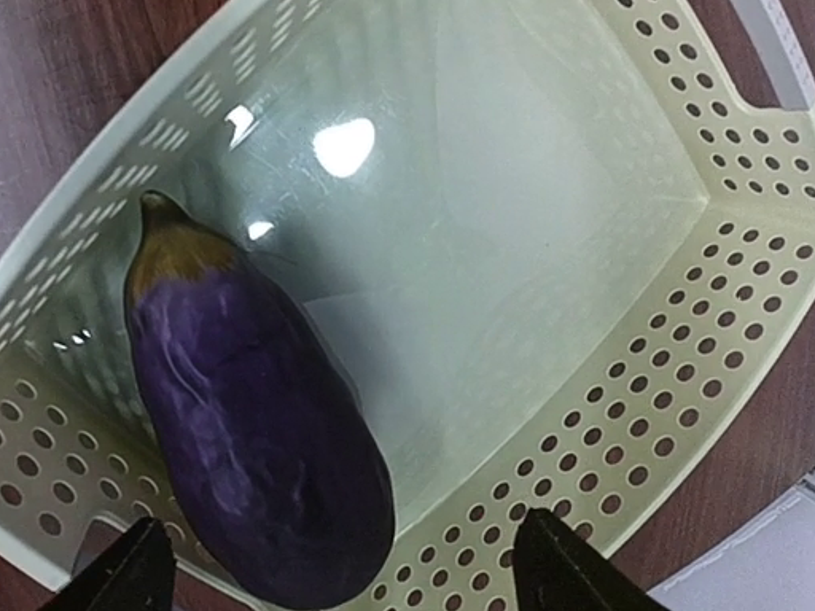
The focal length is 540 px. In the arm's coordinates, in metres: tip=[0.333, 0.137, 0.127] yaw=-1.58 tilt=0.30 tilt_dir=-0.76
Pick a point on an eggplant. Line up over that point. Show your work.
Eggplant: at (255, 420)
Spot straight below the gripper: (297, 408)
Error right in the image ≈ -0.012 m
Error up in the image ≈ -0.001 m
Image right, in the arm's axes = (cos(yaw), sin(yaw)) = (cos(-1.58), sin(-1.58)) = (-0.009, -1.000)
Image up, in the arm's axes = (-sin(yaw), cos(yaw)) = (1.000, -0.009)
Move = error right · image right + error up · image up = -0.012 · (-0.009, -1.000) + (-0.001) · (1.000, -0.009) = (-0.001, 0.012) m
Goal = tip + move = (0.333, 0.137) + (-0.001, 0.012) = (0.332, 0.149) m
Distance to move = √((-0.001)² + 0.012²) = 0.012 m
Lined up already (within 0.02 m)? 0.012 < 0.02, so yes
